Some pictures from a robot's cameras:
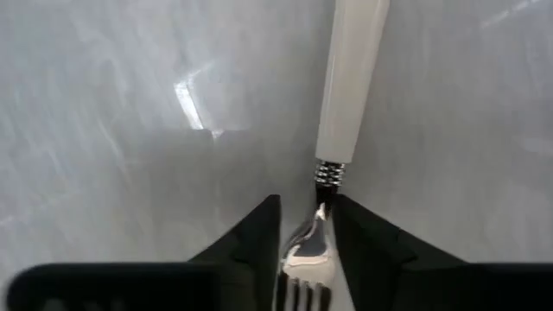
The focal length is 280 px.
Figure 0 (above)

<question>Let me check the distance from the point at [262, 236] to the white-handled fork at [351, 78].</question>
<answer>2.6 inches</answer>
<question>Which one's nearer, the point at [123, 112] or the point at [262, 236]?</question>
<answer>The point at [262, 236]</answer>
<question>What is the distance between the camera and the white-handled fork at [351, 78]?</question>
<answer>4.1 inches</answer>
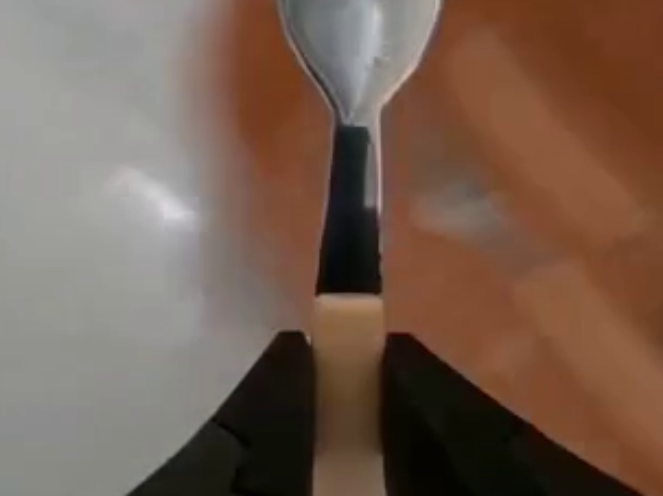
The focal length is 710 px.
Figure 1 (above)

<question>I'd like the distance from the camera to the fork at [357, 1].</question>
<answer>4.8 inches</answer>
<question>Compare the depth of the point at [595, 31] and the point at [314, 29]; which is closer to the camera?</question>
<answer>The point at [314, 29]</answer>
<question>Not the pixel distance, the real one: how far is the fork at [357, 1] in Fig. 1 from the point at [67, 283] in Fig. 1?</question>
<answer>7.9 inches</answer>
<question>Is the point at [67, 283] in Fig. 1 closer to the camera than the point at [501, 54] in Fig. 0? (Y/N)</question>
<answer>N</answer>
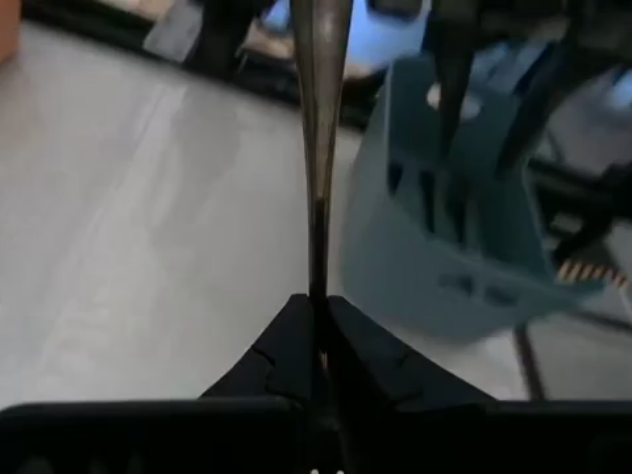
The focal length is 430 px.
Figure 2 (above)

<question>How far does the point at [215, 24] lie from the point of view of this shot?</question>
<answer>18.3 inches</answer>
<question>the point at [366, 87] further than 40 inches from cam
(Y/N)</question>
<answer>N</answer>
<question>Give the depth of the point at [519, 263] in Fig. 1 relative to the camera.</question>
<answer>12.7 inches</answer>
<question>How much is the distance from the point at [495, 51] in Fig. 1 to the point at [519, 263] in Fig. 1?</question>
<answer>3.8 inches</answer>
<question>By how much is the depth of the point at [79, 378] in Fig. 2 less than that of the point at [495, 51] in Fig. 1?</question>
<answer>2.3 inches</answer>
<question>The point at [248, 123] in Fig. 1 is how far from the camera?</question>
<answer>12.2 inches</answer>
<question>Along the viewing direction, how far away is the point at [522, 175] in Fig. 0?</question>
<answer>5.6 inches</answer>
